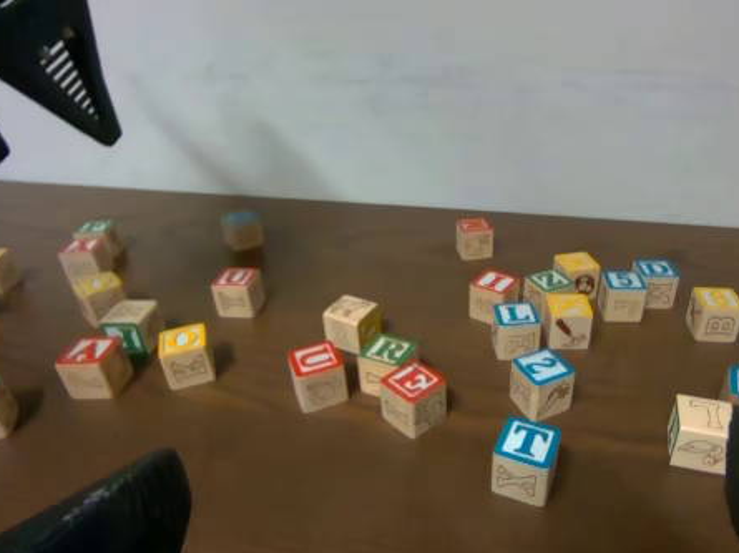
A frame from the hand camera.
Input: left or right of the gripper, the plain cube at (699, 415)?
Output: Hmm, right.
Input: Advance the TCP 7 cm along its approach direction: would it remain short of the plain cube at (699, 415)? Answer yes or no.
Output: Yes
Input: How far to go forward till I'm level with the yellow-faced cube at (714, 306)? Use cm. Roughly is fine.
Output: 29 cm forward.
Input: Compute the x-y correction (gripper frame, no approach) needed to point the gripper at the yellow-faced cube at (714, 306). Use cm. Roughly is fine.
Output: It's 19 cm right and 10 cm down.
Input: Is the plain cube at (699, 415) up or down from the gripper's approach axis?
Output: Shift down.
